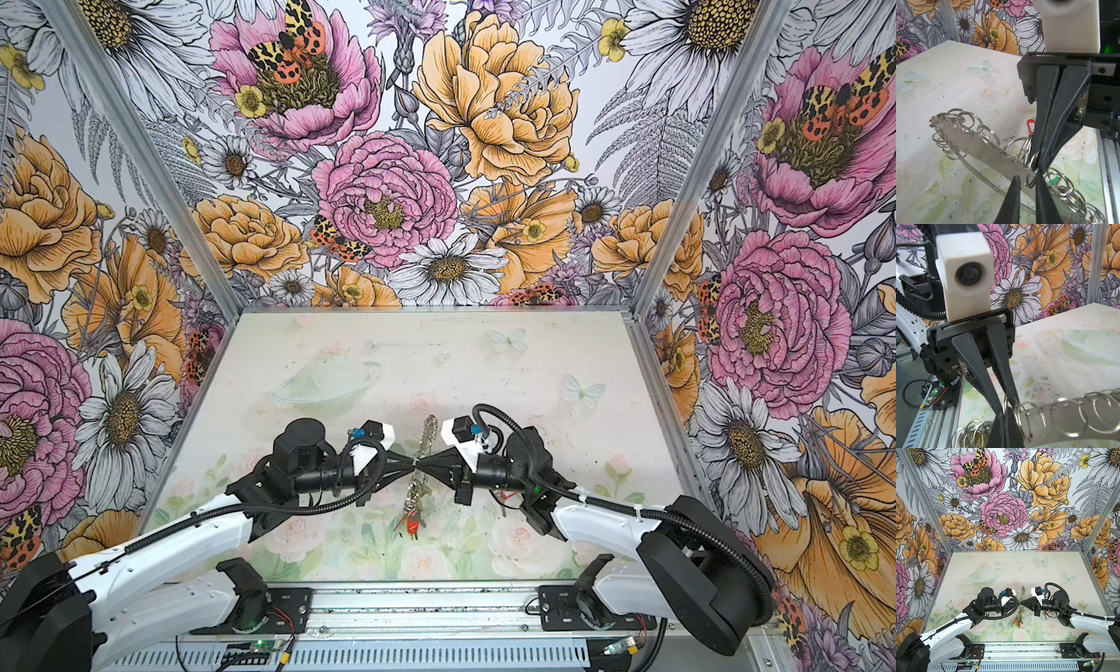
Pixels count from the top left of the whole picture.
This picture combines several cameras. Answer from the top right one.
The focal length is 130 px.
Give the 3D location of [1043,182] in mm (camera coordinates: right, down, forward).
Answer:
(23, 41, 83)

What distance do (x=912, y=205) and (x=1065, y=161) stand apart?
28.5 centimetres

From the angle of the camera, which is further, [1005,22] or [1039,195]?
[1005,22]

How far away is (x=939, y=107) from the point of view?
1.328 feet

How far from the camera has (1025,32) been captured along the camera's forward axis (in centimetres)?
62.6

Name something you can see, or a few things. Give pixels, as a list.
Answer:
- red tag (1030, 125)

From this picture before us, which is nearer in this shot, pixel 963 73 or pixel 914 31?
pixel 963 73

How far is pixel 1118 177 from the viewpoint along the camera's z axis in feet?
0.858

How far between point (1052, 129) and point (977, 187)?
0.742 feet

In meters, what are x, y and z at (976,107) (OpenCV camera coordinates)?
(-0.087, -0.014, 0.404)

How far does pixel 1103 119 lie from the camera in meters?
0.121

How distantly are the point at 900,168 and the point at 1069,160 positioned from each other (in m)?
0.337

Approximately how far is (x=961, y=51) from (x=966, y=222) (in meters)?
0.603

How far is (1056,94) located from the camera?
0.331 ft

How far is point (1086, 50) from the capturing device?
113 millimetres

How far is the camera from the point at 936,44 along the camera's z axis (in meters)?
0.726

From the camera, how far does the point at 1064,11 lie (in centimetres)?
8.2

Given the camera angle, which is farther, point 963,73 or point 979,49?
point 979,49
